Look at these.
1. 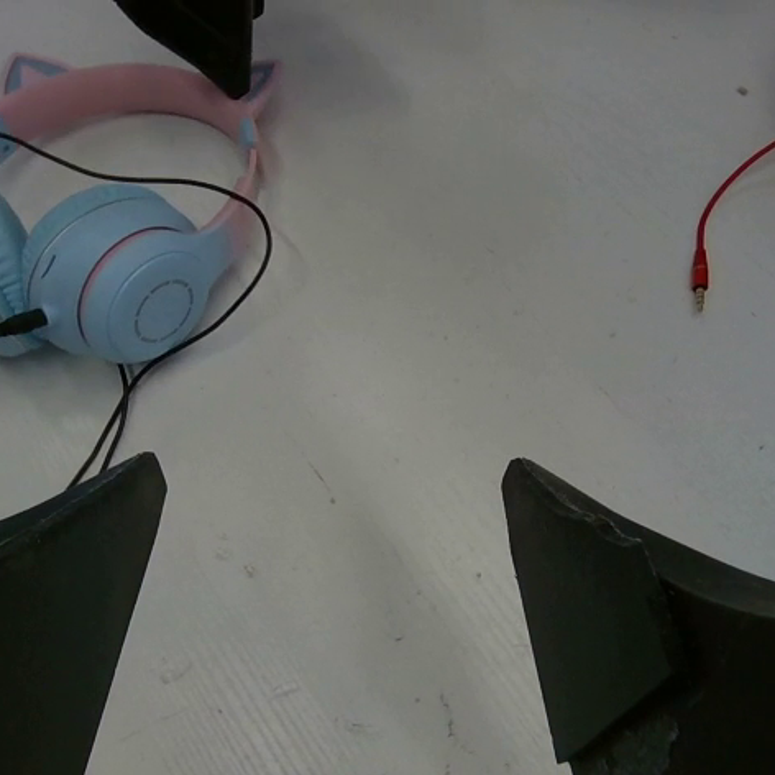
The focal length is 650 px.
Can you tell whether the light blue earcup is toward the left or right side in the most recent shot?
left
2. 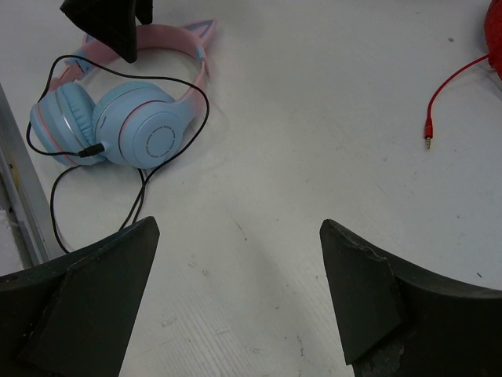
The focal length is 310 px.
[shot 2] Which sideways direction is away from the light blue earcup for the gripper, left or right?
right
